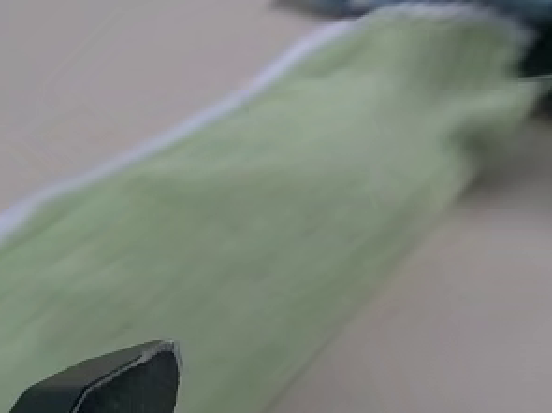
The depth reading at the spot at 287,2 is 374 mm.
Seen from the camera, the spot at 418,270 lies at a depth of 207 mm.
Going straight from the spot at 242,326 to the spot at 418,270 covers 52 mm.
